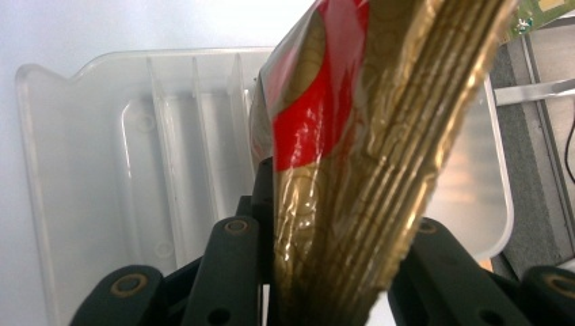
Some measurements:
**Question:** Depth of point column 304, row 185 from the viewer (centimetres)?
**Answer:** about 6.8 centimetres

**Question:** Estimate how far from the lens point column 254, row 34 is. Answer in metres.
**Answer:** about 0.234 metres

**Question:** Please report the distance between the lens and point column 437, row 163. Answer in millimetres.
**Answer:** about 52 millimetres

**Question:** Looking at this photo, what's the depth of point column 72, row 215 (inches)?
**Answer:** about 5.5 inches

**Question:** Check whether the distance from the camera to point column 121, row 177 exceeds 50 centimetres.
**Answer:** nope

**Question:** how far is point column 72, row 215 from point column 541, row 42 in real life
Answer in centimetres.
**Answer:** about 161.7 centimetres

